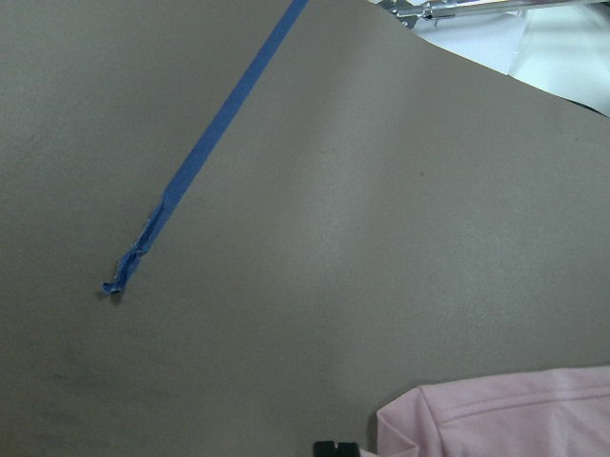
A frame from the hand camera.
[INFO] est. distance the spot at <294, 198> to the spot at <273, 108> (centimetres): 6.5
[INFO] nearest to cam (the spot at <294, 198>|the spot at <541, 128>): spot at <294, 198>
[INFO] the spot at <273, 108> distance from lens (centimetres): 27.1
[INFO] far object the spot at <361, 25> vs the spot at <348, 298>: spot at <361, 25>
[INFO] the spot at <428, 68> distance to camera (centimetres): 31.3
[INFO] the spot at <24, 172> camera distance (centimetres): 22.4
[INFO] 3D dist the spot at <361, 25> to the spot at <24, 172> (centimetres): 23.9
